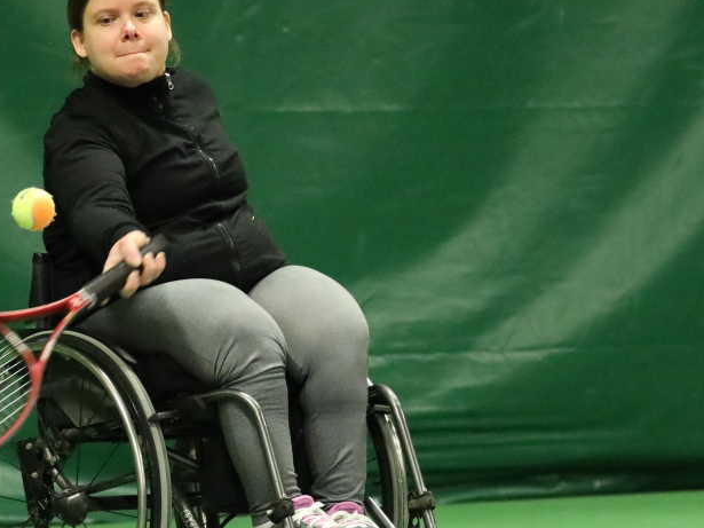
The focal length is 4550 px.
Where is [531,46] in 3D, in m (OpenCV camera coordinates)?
(0.42, -0.51, 10.71)

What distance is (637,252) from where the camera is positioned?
10.8 m

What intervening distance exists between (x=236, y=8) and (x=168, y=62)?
2.23 meters

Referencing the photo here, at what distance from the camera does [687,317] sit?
1089 cm

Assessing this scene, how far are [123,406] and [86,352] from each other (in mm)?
176

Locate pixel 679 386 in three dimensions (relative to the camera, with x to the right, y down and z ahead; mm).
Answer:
(781, 292, 10892)

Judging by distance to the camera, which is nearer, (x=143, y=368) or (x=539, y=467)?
(x=143, y=368)

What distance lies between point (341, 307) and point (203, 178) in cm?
32

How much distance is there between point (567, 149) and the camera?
35.3 feet

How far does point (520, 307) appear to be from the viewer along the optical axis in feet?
35.1

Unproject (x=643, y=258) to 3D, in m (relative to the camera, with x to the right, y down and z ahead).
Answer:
(0.69, -0.01, 10.82)

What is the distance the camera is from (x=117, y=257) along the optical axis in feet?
20.1

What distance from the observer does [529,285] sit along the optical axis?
10722mm

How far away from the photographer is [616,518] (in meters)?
10.0

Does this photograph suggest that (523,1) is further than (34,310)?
Yes

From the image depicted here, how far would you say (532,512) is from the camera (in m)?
10.3

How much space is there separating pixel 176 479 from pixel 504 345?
4.41 m

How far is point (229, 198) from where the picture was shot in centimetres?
653

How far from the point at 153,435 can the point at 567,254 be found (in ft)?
16.0

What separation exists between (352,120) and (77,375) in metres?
4.29

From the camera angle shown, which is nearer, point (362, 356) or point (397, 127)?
point (362, 356)
